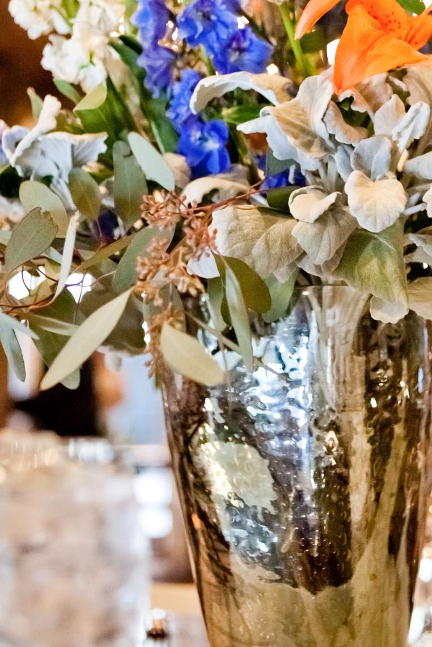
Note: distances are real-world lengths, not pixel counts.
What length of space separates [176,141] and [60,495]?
1.23ft

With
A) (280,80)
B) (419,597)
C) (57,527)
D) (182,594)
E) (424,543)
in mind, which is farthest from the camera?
(182,594)

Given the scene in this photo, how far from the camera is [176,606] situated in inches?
54.5

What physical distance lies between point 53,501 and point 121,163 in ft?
1.04

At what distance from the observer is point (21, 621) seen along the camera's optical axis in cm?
41

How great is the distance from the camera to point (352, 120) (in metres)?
0.67

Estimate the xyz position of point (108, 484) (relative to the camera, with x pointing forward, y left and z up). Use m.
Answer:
(0.42, 0.03, -0.05)

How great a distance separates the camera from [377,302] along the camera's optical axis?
629 millimetres

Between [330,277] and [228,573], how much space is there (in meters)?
0.17

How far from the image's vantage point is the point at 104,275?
717 mm

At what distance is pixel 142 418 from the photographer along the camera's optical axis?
7.47m

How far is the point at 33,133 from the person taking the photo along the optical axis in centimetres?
72

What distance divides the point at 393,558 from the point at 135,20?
1.07ft

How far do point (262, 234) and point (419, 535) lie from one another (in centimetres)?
21

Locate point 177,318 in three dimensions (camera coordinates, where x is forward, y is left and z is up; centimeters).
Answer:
(62, 2, 0)

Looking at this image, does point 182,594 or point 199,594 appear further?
point 182,594

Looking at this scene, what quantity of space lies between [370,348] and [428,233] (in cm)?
8

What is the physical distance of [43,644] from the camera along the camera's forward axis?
0.41 m

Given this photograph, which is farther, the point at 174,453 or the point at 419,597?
the point at 419,597

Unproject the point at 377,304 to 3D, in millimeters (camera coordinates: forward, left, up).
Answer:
(629, -79, 9)

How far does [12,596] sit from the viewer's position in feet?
1.36

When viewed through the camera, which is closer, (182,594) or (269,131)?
(269,131)

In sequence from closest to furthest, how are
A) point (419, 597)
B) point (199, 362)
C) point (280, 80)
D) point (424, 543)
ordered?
point (199, 362) < point (280, 80) < point (424, 543) < point (419, 597)
